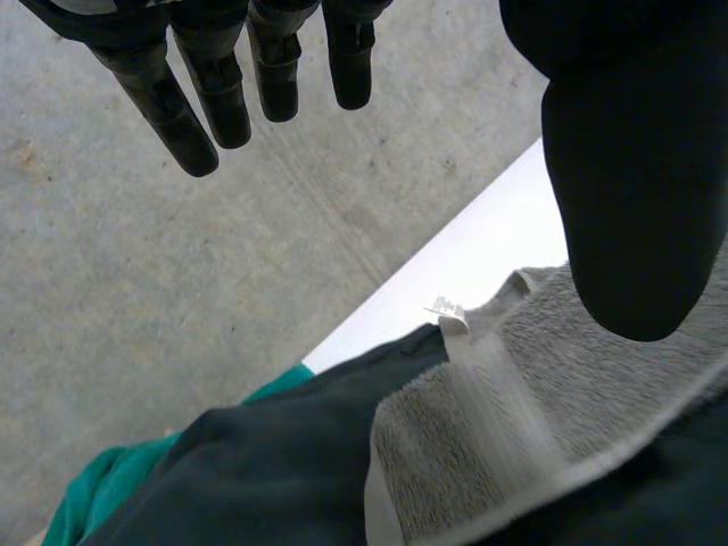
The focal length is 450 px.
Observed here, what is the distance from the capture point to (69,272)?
1.729 ft

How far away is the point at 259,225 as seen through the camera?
614 mm

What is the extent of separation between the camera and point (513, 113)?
777 millimetres

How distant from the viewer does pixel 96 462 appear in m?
0.468

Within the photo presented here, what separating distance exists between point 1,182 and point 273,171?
30.7 cm

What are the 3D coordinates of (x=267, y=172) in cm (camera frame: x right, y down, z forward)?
(-13.3, -14.4, 61.3)

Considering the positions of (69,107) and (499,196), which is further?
(499,196)

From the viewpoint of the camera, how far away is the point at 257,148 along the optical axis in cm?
60.5

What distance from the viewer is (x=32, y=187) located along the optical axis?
0.504 meters

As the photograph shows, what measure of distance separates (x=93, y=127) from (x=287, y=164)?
23.5 cm

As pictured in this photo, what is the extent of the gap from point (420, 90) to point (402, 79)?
35 mm

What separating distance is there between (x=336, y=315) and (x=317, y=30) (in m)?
0.407

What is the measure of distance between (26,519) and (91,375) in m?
0.179

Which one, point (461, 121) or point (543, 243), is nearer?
point (543, 243)

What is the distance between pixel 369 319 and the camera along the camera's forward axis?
63.0cm

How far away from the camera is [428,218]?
72.1cm

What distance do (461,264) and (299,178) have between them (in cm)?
25.6

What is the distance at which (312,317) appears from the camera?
652 millimetres

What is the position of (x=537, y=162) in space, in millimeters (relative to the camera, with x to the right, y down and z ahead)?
(282, -188, 728)

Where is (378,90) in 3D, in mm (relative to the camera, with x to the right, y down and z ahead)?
(20, -280, 669)
